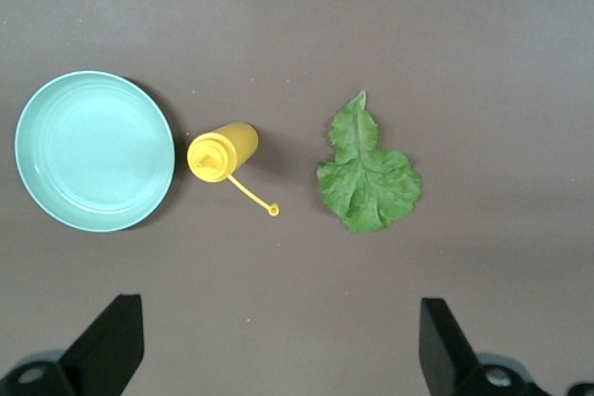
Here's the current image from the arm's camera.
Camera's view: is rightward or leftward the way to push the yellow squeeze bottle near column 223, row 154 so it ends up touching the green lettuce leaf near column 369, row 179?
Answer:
rightward
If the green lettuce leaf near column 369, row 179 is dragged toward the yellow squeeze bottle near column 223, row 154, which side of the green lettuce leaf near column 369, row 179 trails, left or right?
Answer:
right
